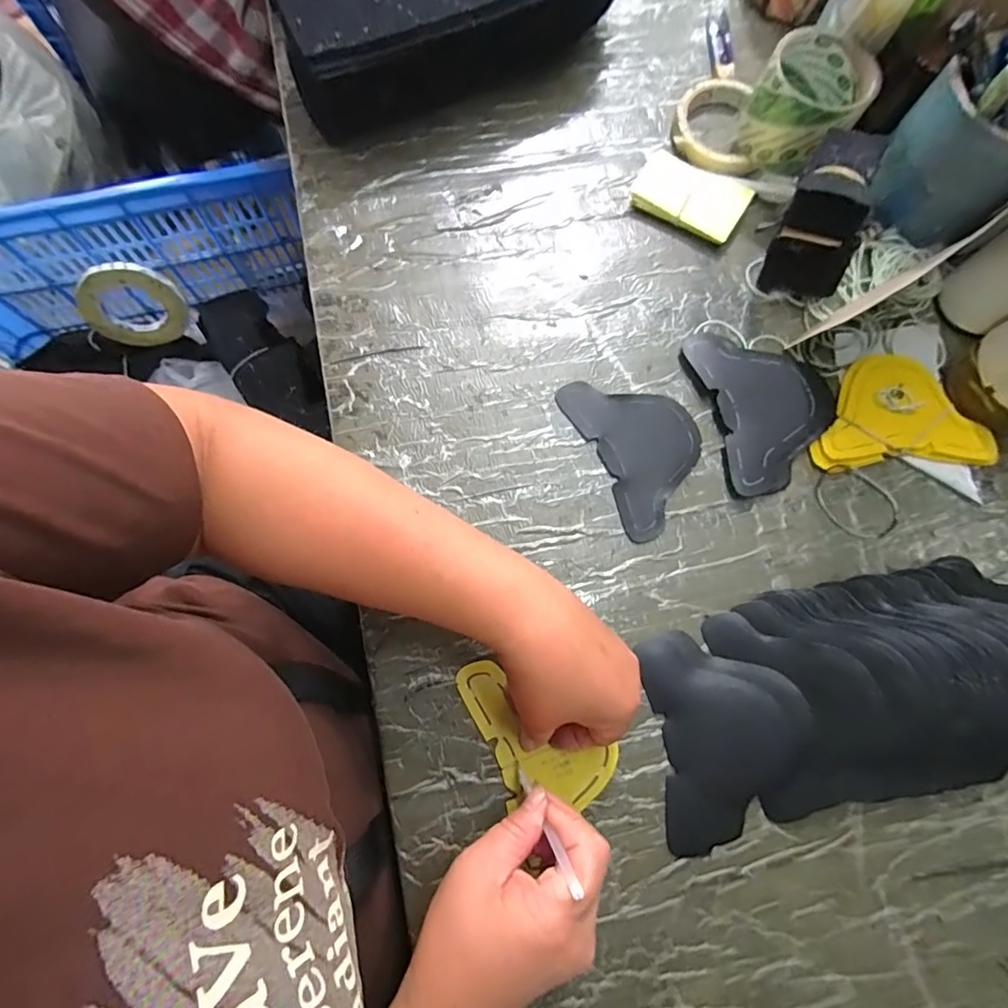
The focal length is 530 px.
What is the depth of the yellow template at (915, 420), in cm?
42.4
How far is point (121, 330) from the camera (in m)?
0.78
